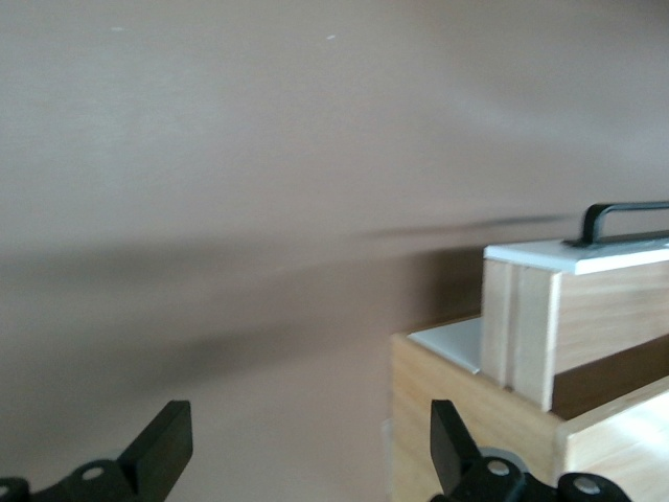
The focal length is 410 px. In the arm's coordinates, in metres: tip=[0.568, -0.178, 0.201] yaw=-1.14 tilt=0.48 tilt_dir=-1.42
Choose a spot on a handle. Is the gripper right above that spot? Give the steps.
Handle: at (593, 220)
Spot straight below the gripper: (218, 285)
Offset right in the image ≈ 0.292 m
Offset up in the image ≈ 0.048 m
Image right, in the arm's axes = (cos(yaw), sin(yaw)) = (cos(-1.14), sin(-1.14)) = (0.418, -0.909)
Image up, in the arm's axes = (-sin(yaw), cos(yaw)) = (0.909, 0.418)
Move = offset right × image right + offset up × image up = 0.292 × (0.418, -0.909) + 0.048 × (0.909, 0.418) = (0.166, -0.245) m
Goal = tip + move = (0.568, -0.178) + (0.166, -0.245) = (0.734, -0.423) m
Distance to move = √(0.166² + (-0.245)²) = 0.296 m
Lined up (within 0.02 m)? 0.296 ≥ 0.02, so no
